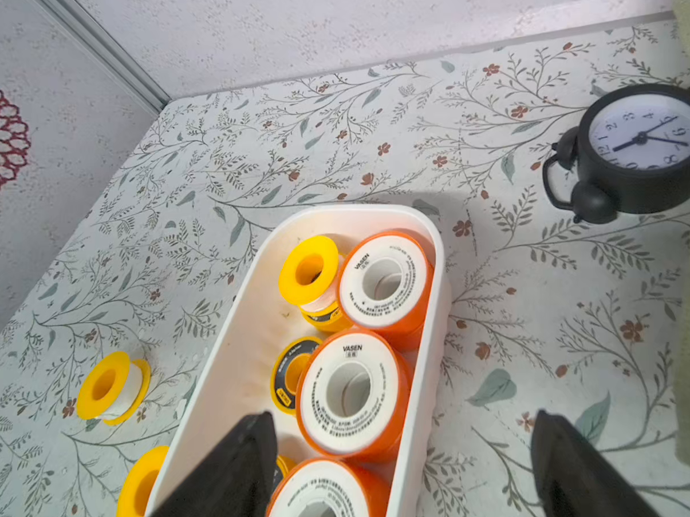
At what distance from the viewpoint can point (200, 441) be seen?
296 mm

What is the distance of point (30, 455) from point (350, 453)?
1.294 ft

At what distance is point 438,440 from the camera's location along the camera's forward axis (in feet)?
0.862

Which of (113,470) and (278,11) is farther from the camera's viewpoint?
(278,11)

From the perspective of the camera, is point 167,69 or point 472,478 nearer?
point 472,478

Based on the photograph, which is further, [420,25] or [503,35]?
[420,25]

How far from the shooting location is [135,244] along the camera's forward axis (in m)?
0.563

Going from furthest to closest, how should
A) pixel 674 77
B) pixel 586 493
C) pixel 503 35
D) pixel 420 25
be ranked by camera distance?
1. pixel 420 25
2. pixel 503 35
3. pixel 674 77
4. pixel 586 493

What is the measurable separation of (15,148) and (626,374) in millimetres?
837

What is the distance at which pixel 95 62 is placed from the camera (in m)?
0.726

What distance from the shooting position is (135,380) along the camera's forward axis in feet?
1.363

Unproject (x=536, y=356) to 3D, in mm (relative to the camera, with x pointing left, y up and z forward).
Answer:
(-132, -61, 252)

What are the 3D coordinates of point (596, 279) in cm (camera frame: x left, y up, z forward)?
(-17.9, -1.4, 25.2)

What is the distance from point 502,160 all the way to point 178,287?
378 mm

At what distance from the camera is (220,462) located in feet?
0.281

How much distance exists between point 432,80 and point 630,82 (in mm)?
210

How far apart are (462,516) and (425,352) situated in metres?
0.097

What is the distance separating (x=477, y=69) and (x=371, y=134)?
0.462 ft

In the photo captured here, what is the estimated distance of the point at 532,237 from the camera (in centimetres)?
28.8

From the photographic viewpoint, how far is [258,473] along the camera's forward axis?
99 mm

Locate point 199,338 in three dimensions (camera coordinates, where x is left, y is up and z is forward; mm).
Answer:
(141, -72, 422)

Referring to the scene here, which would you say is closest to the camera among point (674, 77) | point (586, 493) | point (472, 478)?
point (586, 493)

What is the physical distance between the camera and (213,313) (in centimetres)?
42.8
